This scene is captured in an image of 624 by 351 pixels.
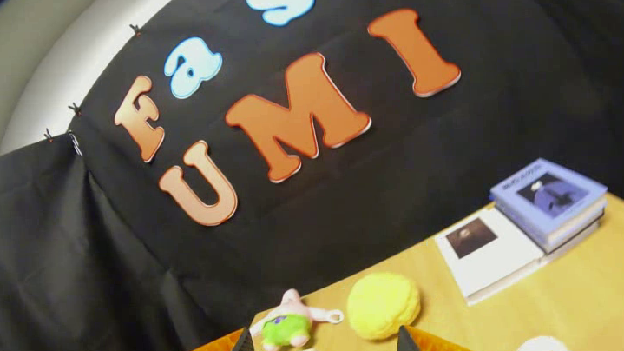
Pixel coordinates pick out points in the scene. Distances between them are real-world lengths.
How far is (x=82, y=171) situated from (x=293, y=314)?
113.9cm

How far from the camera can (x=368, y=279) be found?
1.783ft

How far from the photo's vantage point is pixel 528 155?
674 mm

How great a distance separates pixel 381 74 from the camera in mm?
728

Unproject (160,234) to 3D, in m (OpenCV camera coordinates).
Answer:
(-0.625, 0.253, 1.033)

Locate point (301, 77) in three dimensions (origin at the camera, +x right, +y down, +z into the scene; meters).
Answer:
(-0.032, -0.324, 0.778)

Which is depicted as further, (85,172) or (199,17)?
(85,172)

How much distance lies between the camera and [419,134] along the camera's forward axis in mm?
744

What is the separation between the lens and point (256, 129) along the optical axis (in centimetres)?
84.3

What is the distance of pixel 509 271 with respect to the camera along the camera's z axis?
1.305ft

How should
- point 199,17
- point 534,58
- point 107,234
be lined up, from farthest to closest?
point 107,234 → point 199,17 → point 534,58

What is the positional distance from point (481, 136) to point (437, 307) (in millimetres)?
543

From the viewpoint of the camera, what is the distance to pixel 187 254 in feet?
3.394

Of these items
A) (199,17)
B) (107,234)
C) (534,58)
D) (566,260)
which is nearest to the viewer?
(566,260)

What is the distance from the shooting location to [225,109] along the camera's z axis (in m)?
0.855

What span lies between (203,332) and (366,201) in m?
0.938

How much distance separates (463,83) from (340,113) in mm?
366

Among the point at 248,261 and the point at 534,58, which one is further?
the point at 248,261

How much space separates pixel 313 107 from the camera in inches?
31.15

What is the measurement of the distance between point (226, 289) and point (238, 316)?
0.164 metres

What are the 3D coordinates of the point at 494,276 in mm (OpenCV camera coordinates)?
(336, 201, 414)

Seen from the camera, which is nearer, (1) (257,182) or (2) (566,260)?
(2) (566,260)

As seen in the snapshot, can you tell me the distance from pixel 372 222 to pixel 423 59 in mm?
572
